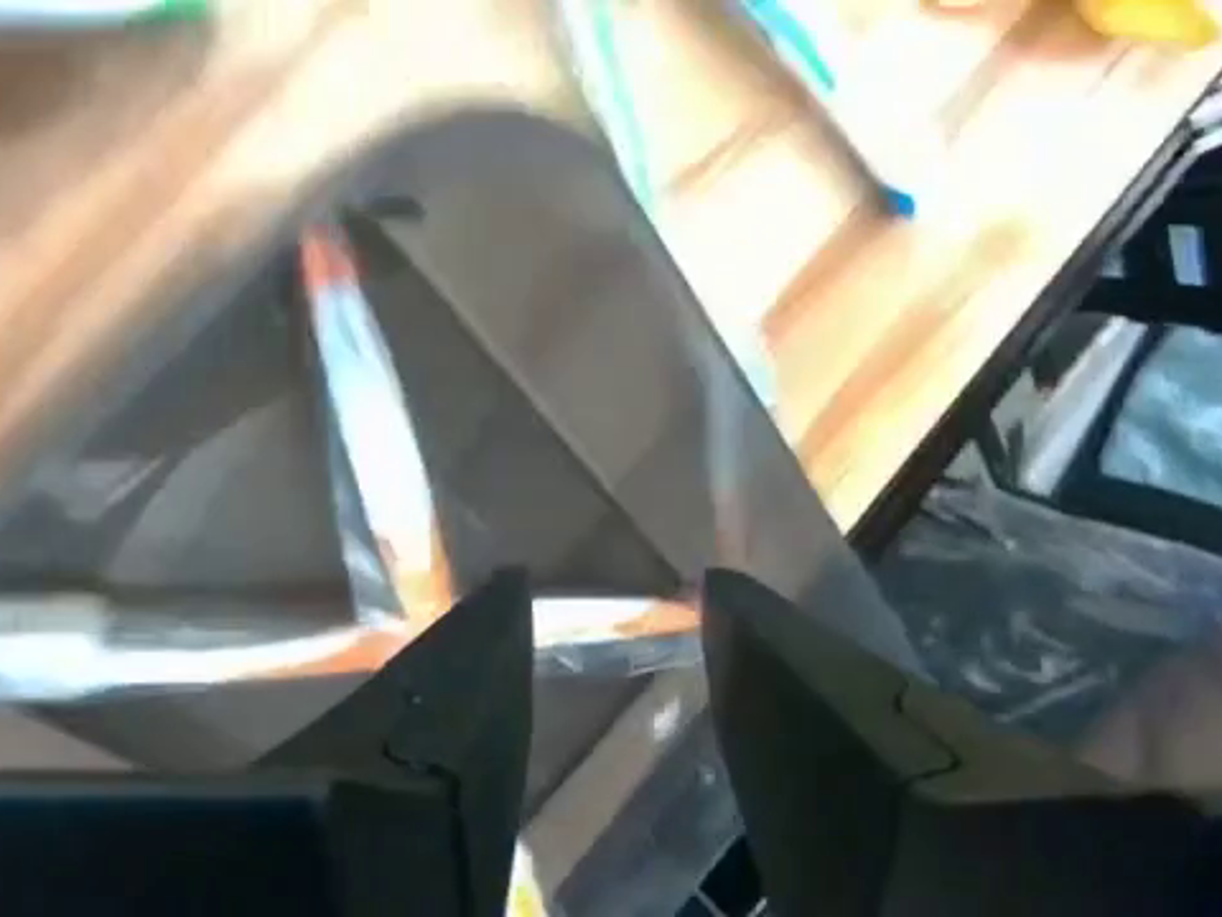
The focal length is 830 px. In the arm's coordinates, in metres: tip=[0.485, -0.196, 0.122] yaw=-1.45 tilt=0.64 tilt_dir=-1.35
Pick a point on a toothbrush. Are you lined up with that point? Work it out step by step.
Toothbrush: pixel (800, 39)
Where the gripper would land if it went straight down: (375, 478)
Gap right in the image: about 0.121 m
Gap up in the image: about 0.093 m
Image right, in the arm's axes = (cos(yaw), sin(yaw)) = (cos(-1.45), sin(-1.45)) = (0.121, -0.993)
Image up, in the arm's axes = (-sin(yaw), cos(yaw)) = (0.993, 0.121)
Move = gap right * image right + gap up * image up = 0.121 * (0.121, -0.993) + 0.093 * (0.993, 0.121) = (0.107, -0.109) m
Goal = tip + move = (0.485, -0.196) + (0.107, -0.109) = (0.592, -0.305) m
Length of the move = sqrt(0.107^2 + (-0.109)^2) = 0.153 m
Lined up (within 0.02 m)? 0.153 >= 0.02, so no
